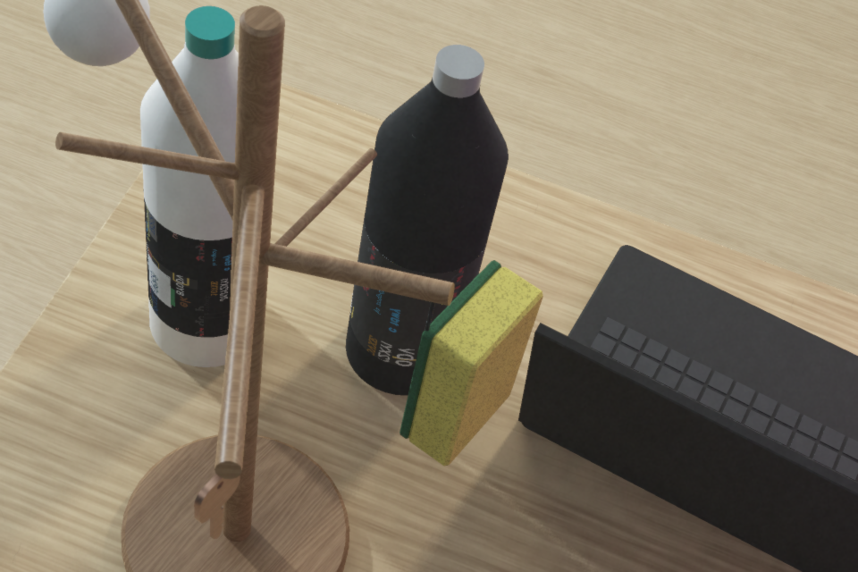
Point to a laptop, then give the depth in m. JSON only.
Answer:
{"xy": [693, 438], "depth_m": 0.911}

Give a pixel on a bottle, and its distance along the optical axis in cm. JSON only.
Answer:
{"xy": [425, 212], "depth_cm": 90.2}

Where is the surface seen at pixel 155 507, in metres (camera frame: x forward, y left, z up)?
(0.975, 0.191, -0.154)

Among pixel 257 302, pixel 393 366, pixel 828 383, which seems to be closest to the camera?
pixel 257 302

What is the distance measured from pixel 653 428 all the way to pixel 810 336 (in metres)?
0.275

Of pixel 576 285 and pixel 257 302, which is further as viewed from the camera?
pixel 576 285

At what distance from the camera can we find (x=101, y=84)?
232.9 cm

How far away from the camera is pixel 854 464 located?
1076mm

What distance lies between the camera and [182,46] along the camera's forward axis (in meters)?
2.408

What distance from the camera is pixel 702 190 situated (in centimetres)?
236.5

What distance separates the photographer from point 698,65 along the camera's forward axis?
2552 millimetres

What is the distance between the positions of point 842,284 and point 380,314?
146.0 centimetres

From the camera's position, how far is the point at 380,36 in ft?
8.162

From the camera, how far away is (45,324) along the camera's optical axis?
1070 mm

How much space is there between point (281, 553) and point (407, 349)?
0.173 metres

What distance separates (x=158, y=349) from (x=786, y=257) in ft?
4.811

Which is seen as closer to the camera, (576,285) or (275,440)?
(275,440)

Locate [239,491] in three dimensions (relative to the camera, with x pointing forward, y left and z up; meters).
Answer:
(0.911, 0.123, -0.133)

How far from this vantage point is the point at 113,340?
107.0cm
